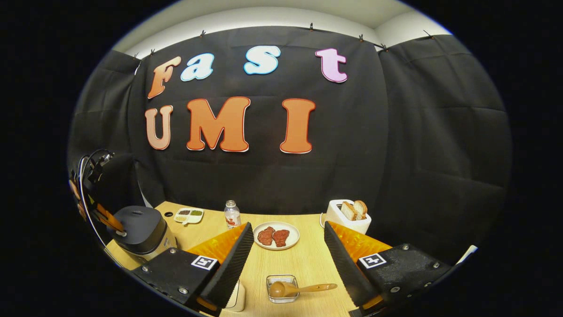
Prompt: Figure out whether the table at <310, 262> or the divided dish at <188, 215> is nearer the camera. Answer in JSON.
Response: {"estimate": "table"}

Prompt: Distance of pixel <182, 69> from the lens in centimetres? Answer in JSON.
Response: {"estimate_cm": 57.1}

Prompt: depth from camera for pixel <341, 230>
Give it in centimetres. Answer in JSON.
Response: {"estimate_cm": 11.5}

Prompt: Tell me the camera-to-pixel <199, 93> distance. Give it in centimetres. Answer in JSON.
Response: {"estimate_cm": 63.3}

